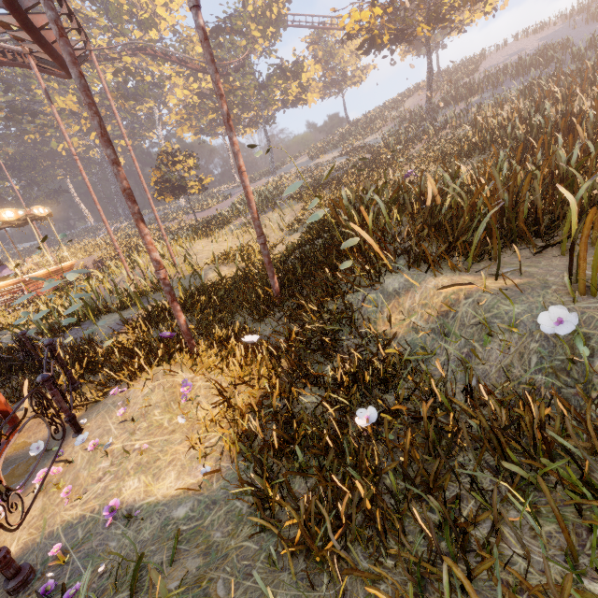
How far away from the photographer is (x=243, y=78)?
113 ft

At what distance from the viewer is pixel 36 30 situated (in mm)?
9062

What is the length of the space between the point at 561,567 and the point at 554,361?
1811 millimetres

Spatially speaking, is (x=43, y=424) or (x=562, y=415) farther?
(x=43, y=424)

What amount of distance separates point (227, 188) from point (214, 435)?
58.4 meters

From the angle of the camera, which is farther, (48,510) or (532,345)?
(48,510)

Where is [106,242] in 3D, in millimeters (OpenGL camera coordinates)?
(-20055, 5876, -31078)

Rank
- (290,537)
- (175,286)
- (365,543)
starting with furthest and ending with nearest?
(175,286), (290,537), (365,543)

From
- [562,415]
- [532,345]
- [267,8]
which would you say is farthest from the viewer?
[267,8]

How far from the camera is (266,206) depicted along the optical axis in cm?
2170

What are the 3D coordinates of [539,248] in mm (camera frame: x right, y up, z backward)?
(3404, 721, -4230)

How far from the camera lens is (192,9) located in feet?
16.2

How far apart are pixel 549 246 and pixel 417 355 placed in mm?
2279

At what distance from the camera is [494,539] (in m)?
1.86

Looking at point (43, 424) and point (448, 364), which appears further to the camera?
point (43, 424)

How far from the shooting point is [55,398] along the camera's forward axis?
13.7 ft

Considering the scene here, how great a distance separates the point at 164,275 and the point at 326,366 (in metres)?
3.25

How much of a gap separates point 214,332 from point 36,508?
12.8ft

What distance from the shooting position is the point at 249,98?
43.1m

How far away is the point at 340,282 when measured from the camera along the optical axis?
5.38 m

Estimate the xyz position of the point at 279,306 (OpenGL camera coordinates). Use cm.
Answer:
(-42, -15, -649)

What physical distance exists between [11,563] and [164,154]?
32280 millimetres

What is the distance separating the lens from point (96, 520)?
3.26 m
